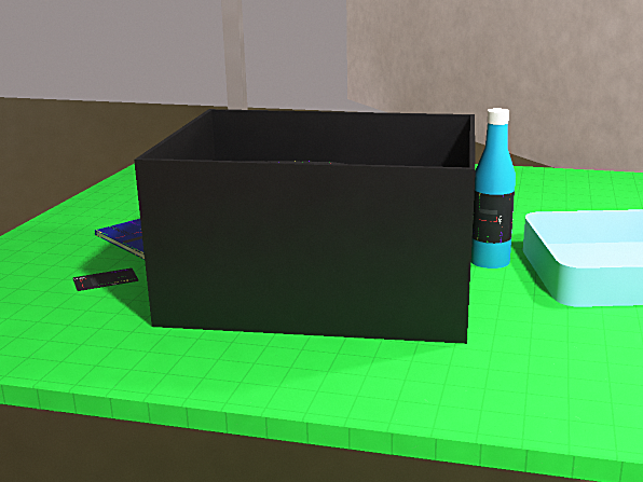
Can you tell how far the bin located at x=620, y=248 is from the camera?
1.3 m

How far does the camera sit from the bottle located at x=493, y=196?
1.2 m

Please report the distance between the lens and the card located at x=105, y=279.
1.2 m

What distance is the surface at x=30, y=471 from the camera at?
2.0 m

